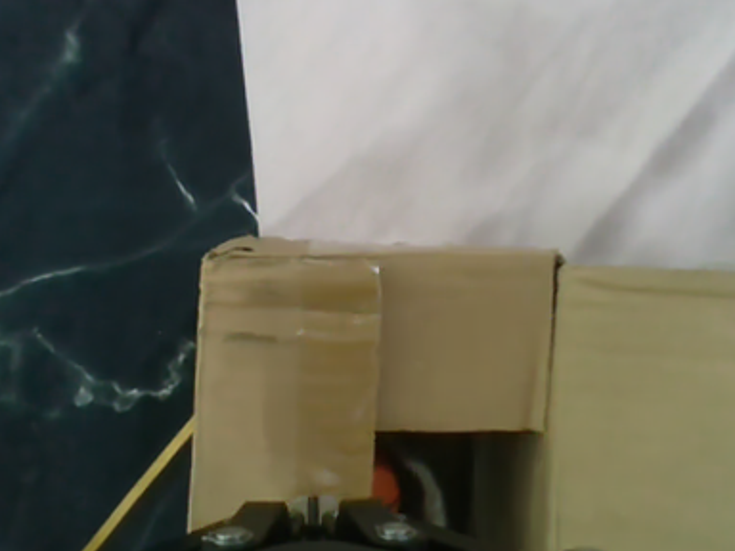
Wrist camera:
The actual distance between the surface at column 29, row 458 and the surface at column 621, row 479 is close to 26.2 centimeters.
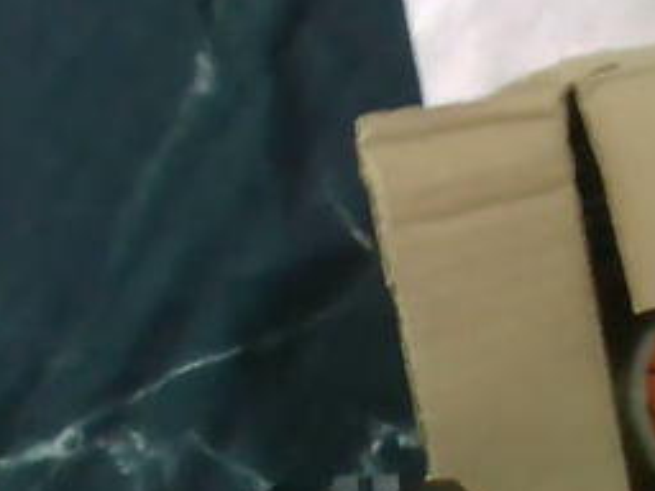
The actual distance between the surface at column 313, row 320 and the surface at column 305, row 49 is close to 9.7 centimeters.
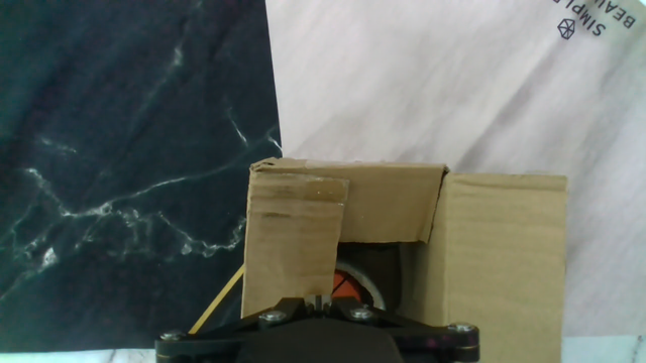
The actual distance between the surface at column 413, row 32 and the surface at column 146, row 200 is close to 26.3 centimeters.
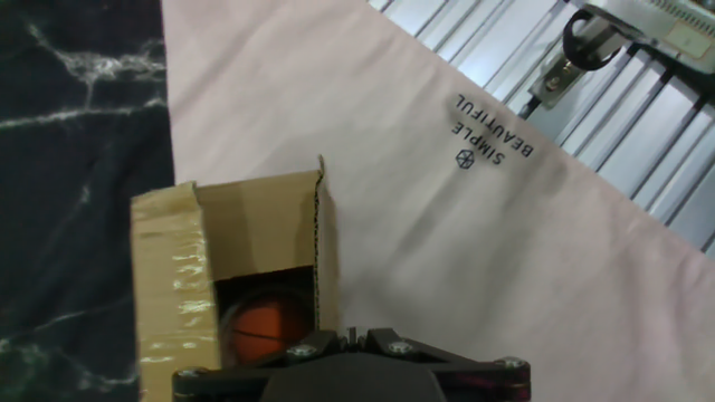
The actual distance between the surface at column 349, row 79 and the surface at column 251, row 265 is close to 22.1 centimeters.
